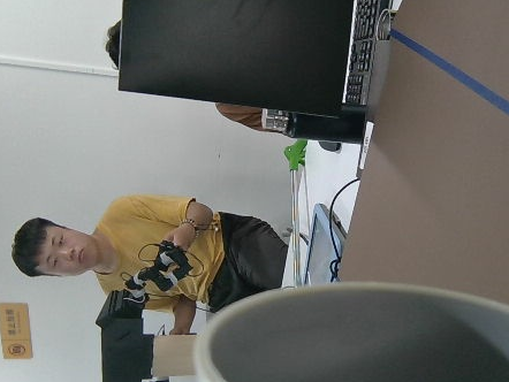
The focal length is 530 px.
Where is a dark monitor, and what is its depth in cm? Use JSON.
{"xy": [230, 23], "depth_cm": 73.5}
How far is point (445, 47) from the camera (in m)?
0.567
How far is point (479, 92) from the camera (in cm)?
50.4
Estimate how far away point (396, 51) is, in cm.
68.2
